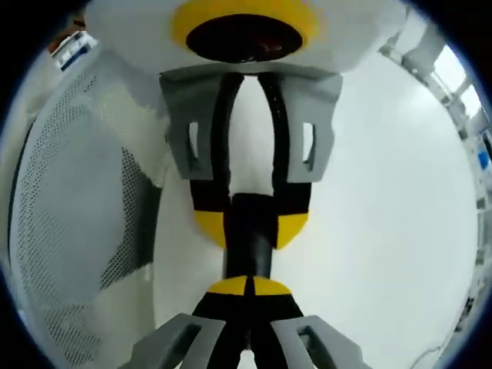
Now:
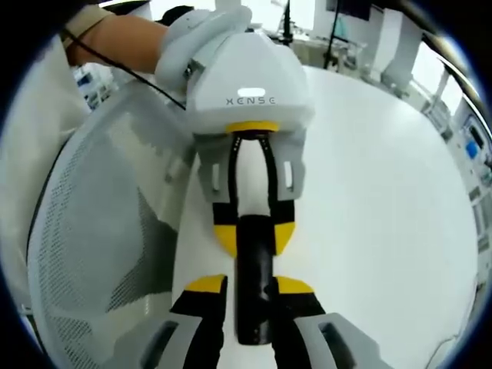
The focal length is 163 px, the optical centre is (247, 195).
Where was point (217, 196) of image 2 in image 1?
[195, 171]
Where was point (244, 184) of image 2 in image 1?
[242, 151]
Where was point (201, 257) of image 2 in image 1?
[182, 246]
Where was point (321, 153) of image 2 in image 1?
[341, 122]
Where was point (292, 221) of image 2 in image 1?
[304, 212]
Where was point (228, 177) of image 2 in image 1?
[210, 147]
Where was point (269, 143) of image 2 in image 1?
[281, 92]
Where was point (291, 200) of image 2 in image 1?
[308, 183]
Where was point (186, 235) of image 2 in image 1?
[166, 217]
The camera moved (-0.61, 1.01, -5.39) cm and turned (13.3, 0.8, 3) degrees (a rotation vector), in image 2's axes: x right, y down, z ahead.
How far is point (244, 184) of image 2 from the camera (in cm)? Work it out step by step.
Same point in image 1: (242, 151)
Lens distortion: small
Without the rotation = (242, 151) rotated by (-13.3, -0.8, -3) degrees = (239, 190)
Disparity in y = 190 - 184 = 6 px, too small to triangulate
Depth by eye ≈ 23.5 cm
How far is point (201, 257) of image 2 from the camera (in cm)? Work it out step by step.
Same point in image 1: (182, 246)
Lens distortion: too large to triangulate
Depth by eye ≈ 18.9 cm
